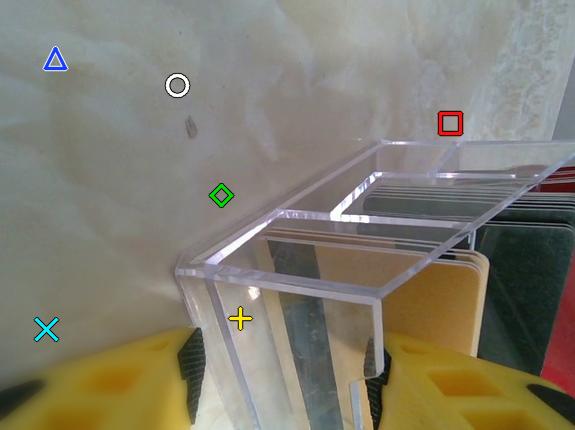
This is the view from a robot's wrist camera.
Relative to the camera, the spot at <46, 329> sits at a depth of 6.9 cm.
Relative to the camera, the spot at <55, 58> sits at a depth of 6.0 cm.
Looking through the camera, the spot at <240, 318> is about 8.7 cm away.
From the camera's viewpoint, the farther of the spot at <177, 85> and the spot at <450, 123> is the spot at <450, 123>.
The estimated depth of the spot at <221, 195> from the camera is 9.2 cm.
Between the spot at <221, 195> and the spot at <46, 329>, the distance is 4.8 cm.
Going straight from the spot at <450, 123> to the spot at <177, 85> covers 16.2 cm.
